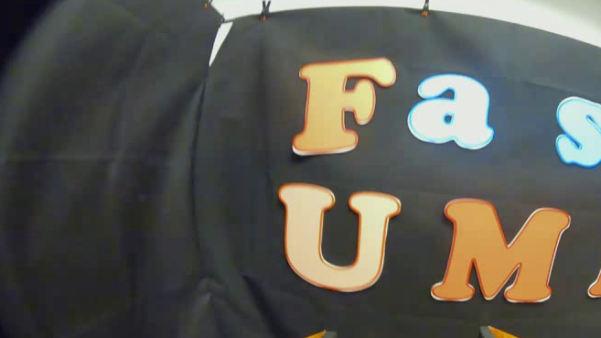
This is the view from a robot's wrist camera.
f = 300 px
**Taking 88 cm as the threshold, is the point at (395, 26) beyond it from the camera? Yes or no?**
no

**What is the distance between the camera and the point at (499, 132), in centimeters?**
49 cm

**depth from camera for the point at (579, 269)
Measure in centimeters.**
40 cm

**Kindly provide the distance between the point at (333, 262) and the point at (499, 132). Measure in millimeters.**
477 mm

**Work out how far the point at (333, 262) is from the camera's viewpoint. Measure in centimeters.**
60 cm

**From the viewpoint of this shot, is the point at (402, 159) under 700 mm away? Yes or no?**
yes

